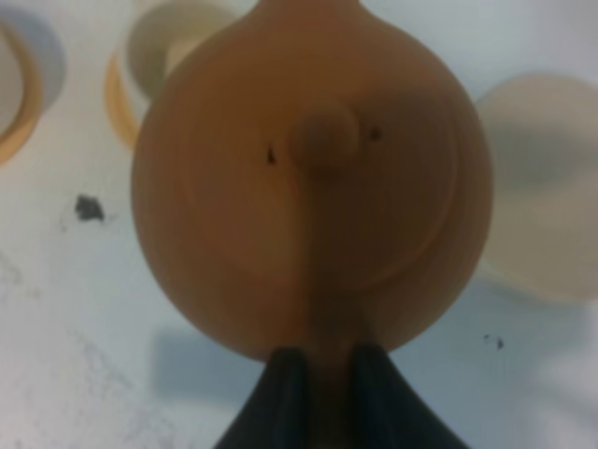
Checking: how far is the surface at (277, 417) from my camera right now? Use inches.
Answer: 3.5
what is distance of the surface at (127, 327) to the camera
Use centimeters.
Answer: 20.3
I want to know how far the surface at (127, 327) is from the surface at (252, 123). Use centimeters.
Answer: 11.0
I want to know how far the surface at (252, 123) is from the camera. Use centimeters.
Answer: 12.4
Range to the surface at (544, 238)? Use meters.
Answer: 0.238
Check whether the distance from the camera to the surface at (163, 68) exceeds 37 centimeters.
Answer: no
